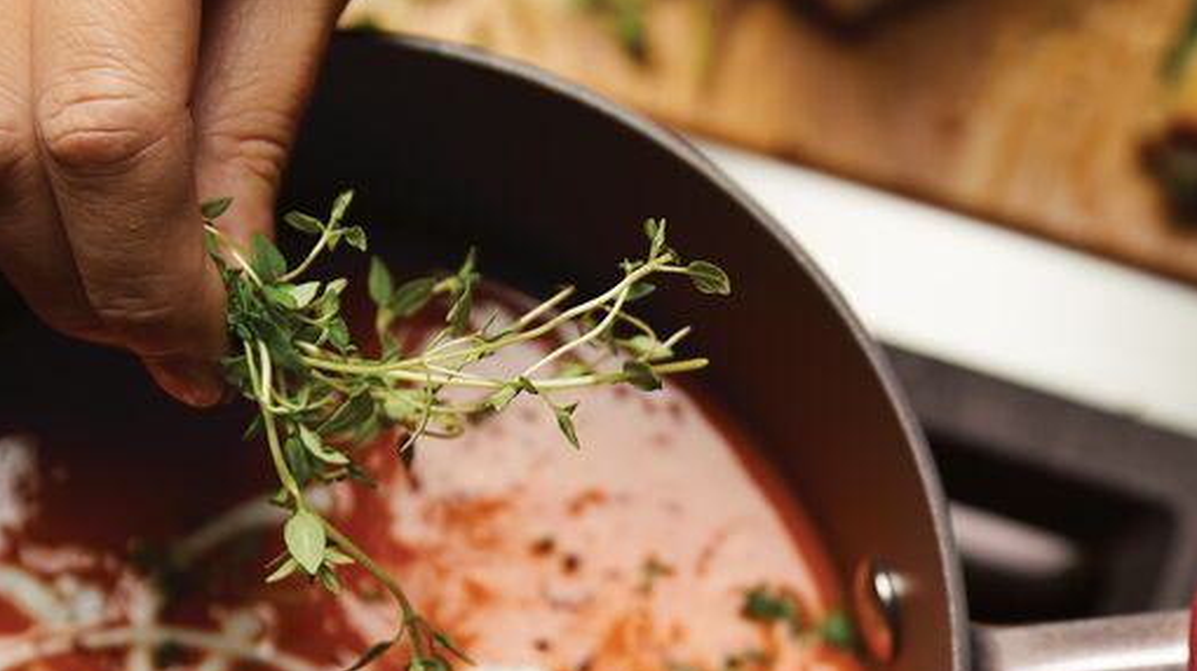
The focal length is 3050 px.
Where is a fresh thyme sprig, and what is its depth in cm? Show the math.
Position in the image: (411, 376)
Edges: (254, 421), (728, 287)
Size in pixels = √((728 - 254)² + (421 - 287)²) = 493 px
Physical size ≈ 7.2 cm
Depth = focal length × physical size / size in pixels = 3050 × 7.2 / 493 = 44.5 cm
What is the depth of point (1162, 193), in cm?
62.7
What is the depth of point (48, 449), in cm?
51.1
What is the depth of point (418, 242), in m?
0.529
